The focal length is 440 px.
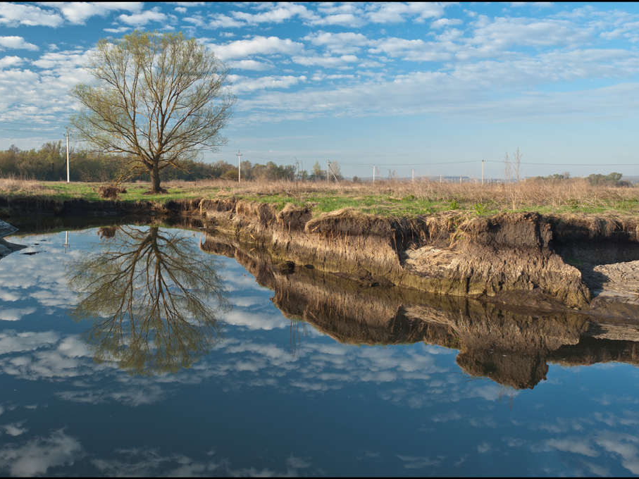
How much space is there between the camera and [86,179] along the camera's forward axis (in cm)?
4779

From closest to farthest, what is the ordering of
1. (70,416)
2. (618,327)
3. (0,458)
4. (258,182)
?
(0,458) < (70,416) < (618,327) < (258,182)

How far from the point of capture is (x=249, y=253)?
13.9 meters

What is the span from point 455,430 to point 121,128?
82.2 ft

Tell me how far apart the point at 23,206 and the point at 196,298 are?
17.1 m

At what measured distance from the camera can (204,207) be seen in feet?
72.1

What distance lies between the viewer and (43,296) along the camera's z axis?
8.26 m

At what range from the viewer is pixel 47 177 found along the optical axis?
53.0m

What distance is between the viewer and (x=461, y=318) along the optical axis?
7.81 meters

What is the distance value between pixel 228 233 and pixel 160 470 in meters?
14.7

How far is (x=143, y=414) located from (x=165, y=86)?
2385 centimetres

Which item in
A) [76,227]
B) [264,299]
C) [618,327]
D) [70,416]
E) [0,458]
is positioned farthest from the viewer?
[76,227]

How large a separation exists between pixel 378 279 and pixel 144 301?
5047 millimetres

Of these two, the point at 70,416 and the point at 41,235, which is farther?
the point at 41,235

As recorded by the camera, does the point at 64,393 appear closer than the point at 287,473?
No

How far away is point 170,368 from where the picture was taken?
218 inches

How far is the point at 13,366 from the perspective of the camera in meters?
5.24

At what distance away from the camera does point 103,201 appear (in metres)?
23.4

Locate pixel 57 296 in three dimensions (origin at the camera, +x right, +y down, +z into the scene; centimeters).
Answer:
(-523, 115, 835)

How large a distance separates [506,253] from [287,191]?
36.4 ft

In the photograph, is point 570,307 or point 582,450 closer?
point 582,450

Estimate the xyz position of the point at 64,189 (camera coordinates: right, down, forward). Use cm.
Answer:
(-1606, -313, 2641)

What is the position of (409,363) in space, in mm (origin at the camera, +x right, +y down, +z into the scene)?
(1211, 1679, 6071)
